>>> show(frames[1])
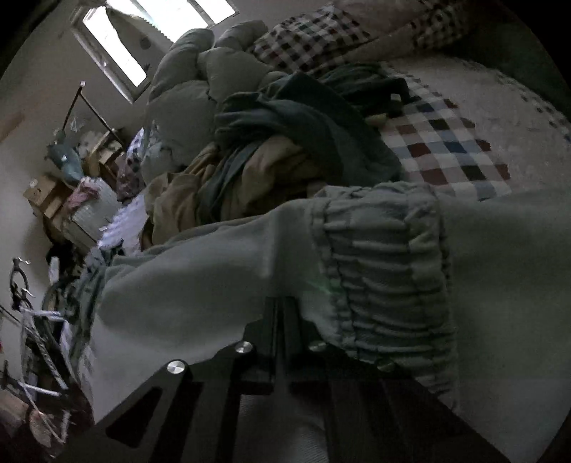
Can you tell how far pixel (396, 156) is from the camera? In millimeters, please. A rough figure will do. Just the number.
193
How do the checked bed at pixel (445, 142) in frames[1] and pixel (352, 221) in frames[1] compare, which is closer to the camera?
pixel (352, 221) in frames[1]
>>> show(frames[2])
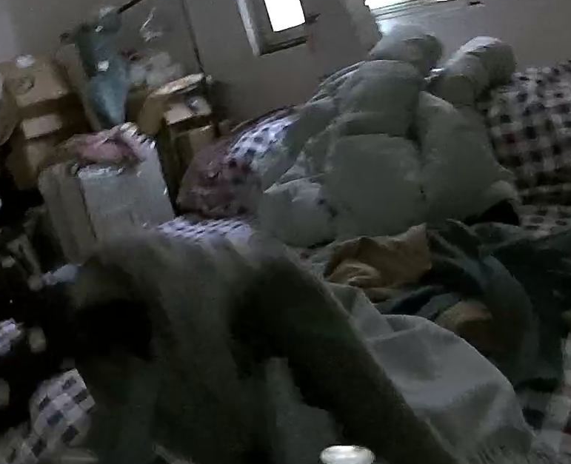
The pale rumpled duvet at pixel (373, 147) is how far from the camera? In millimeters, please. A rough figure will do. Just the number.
756
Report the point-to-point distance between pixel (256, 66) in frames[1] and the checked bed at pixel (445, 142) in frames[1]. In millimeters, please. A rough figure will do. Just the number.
419
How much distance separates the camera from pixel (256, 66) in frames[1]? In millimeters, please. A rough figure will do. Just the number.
367
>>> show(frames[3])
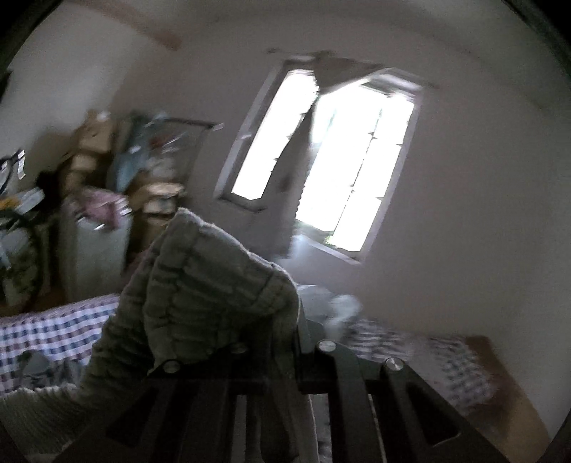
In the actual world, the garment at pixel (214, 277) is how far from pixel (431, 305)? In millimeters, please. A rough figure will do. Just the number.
1240
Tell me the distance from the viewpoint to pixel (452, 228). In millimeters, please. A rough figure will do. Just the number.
910
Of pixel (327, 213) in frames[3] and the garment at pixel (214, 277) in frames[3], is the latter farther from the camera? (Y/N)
N
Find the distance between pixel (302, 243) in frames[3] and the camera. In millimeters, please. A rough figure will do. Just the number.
1168
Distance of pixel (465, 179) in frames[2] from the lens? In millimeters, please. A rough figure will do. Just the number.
706
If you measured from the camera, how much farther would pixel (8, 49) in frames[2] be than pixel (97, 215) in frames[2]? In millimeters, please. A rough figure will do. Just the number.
399
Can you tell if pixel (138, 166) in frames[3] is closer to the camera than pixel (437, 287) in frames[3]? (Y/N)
N
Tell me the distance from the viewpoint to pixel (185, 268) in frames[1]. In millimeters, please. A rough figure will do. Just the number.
147
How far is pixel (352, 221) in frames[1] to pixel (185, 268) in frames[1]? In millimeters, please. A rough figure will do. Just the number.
117
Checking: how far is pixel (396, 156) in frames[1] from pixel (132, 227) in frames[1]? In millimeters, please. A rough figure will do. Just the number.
688
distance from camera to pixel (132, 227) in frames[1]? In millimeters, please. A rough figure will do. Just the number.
563
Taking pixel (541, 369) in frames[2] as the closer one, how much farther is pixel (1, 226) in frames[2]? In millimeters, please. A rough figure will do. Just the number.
1346
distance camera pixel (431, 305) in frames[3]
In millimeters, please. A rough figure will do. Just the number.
953
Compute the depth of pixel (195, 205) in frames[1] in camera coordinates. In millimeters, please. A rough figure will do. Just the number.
215
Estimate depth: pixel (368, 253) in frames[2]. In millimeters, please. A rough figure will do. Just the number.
565
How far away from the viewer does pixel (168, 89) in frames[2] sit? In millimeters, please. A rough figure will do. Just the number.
1773
